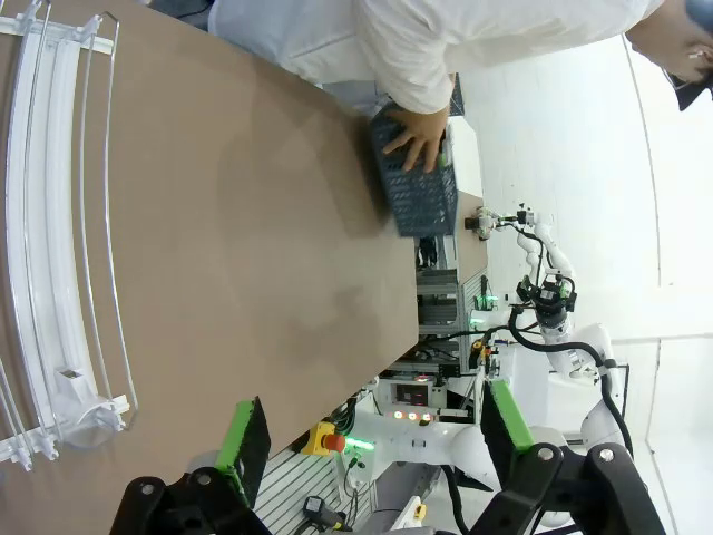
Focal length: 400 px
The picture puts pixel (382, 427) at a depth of 983 mm.
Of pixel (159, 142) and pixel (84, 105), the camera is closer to pixel (84, 105).
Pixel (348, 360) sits 777 mm from the camera.
